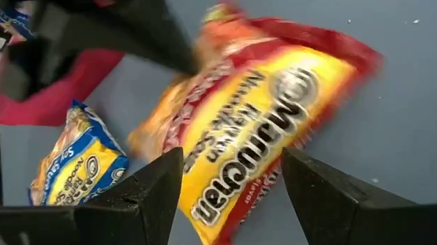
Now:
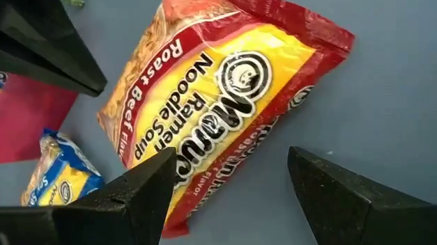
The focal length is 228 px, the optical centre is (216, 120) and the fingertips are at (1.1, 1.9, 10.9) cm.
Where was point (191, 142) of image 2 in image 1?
[247, 148]
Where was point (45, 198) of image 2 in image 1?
[69, 167]
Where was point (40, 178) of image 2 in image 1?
[64, 148]
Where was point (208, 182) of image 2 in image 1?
[258, 189]
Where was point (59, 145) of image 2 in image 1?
[89, 120]
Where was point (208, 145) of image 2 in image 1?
[264, 151]
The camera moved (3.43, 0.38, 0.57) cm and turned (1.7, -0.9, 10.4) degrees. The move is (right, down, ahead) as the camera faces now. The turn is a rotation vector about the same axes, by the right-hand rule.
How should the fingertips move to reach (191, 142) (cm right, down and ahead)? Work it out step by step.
Match in image 1: (247, 148)
Lens distortion: small
With the camera's turn undone = (247, 148) rotated by (-1.7, 0.9, -10.4) degrees = (256, 149)
Disparity in x = 256 − 191 = 65 px
Pixels from centre = 256 − 216 = 40 px
Depth = (focal length × move right − pixels from centre × move ahead) / disparity = (228 × 3.43 − 40 × 0.57) / 65 = (782.04 − 22.8) / 65 = 759.24 / 65 = 11.7 cm
Right of the camera = (x − centre x) × depth / focal length = (191 − 216) × 11.7 / 228 = -1.3 cm
Down from the camera = (y − centre y) × depth / focal length = (142 − 120) × 11.7 / 228 = 1.1 cm
From the fingertips = (right, down, depth) − fingertips = (-1.3, 1.1, 11.7) − (1.1, 1.9, 10.9) = (-2.4, -0.8, 0.8) cm
Is that point where the fingertips would close? maybe
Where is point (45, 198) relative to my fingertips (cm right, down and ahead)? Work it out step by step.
Match in image 1: (69, 167)
Lens distortion: small
With the camera's turn undone = (69, 167) rotated by (-1.7, 0.9, -10.4) degrees = (84, 199)
Disparity in x = 84 − 45 = 39 px
Pixels from centre = 84 − 216 = -132 px
Depth = (focal length × move right − pixels from centre × move ahead) / disparity = (228 × 3.43 − (-132) × 0.57) / 39 = (782.04 − (-75.24)) / 39 = 857.28 / 39 = 22.0 cm
Right of the camera ≈ -16.7 cm
Down from the camera ≈ 7.6 cm
From the fingertips = (right, down, depth) − fingertips = (-16.7, 7.6, 22.0) − (1.1, 1.9, 10.9) = (-17.8, 5.7, 11.1) cm
Is that point where the fingertips would close? no
